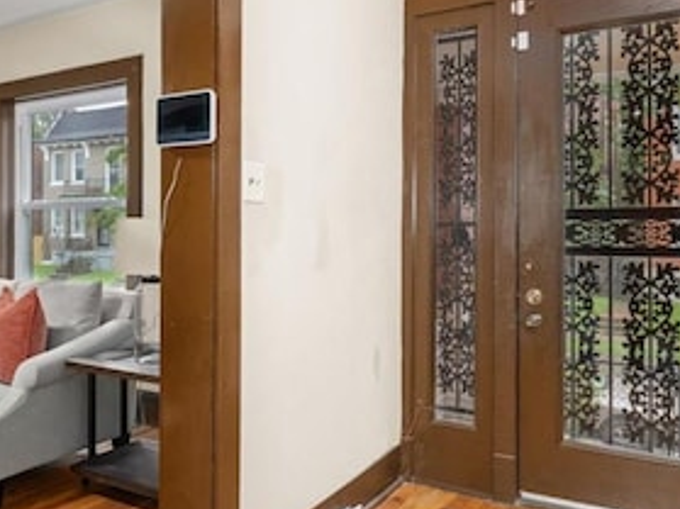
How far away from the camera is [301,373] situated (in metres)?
2.45

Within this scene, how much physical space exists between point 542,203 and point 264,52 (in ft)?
4.68

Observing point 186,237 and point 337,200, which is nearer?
point 186,237

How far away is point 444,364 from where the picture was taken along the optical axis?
331 cm

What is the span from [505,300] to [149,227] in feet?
7.44

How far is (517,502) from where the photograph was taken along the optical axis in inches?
124

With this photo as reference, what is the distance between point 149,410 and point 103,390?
2.86 feet

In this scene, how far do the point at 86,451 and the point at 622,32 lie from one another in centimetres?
304

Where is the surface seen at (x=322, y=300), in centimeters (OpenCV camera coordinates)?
(-8, 17, 259)

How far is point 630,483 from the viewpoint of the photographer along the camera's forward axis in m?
2.98

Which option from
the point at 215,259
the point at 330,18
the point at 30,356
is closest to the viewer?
the point at 215,259

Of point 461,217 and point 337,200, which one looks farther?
point 461,217

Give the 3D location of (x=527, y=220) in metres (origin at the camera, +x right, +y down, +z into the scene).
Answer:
(0.74, -0.15, 3.08)

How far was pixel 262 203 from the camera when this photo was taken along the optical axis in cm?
218

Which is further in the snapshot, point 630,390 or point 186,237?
point 630,390

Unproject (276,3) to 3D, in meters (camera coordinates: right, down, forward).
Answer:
(-0.22, -0.81, 2.23)

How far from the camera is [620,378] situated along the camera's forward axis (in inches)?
119

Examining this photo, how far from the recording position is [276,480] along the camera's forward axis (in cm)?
231

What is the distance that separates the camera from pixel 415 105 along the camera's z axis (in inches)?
128

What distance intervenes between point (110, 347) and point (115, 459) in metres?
0.51

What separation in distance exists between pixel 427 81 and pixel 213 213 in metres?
1.63

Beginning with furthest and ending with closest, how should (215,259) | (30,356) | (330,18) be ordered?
1. (30,356)
2. (330,18)
3. (215,259)

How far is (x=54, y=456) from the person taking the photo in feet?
9.90
